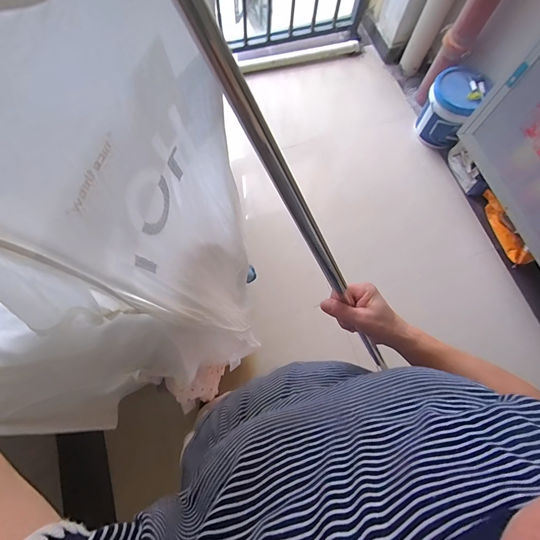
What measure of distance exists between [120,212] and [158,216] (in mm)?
80

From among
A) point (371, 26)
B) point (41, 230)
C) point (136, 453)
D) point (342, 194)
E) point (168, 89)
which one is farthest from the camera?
point (342, 194)

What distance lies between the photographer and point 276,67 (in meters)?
1.720

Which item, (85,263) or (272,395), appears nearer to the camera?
(85,263)

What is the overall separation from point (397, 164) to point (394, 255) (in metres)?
0.558

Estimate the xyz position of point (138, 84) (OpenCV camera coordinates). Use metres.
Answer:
(-0.141, -0.198, 0.342)

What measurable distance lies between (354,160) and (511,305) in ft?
3.675

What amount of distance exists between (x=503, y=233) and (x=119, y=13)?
1595mm

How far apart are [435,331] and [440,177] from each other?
863 mm

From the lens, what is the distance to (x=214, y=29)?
206mm

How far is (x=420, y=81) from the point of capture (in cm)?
166.0

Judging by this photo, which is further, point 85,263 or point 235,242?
point 235,242

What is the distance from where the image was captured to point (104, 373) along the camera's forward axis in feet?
1.559

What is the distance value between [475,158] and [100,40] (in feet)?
4.922

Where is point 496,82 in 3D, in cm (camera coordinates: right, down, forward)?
(91.9, -76.1, 130.2)

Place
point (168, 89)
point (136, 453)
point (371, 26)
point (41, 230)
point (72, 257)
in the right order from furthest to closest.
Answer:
point (371, 26) → point (136, 453) → point (168, 89) → point (72, 257) → point (41, 230)

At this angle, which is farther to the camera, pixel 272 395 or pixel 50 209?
pixel 272 395

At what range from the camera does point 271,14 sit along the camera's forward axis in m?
1.545

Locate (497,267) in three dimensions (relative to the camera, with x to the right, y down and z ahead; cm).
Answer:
(102.1, -1.3, 143.4)

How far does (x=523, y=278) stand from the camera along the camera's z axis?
1.338 metres

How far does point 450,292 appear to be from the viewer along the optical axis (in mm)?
1713

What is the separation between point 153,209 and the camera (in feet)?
1.413

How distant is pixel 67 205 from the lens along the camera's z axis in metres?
0.299
